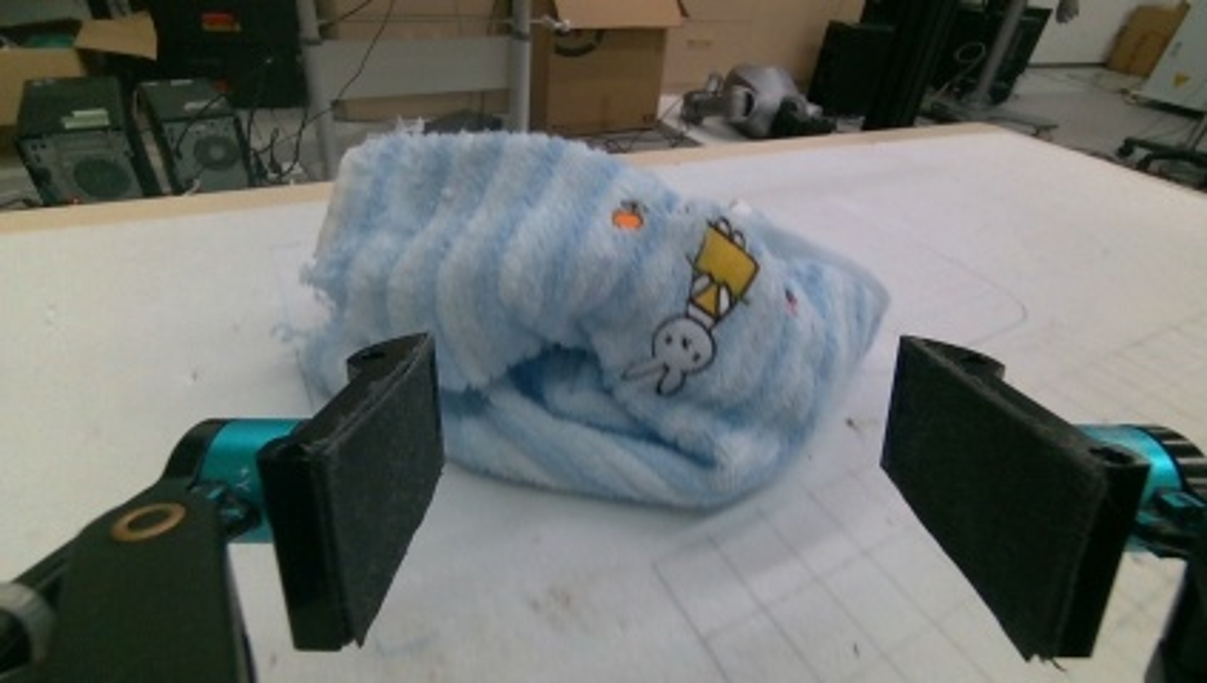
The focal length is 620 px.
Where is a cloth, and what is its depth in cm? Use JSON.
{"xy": [599, 354], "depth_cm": 18.3}
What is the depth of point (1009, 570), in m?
0.075
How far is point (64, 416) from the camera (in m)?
0.193
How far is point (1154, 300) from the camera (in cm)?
33.4
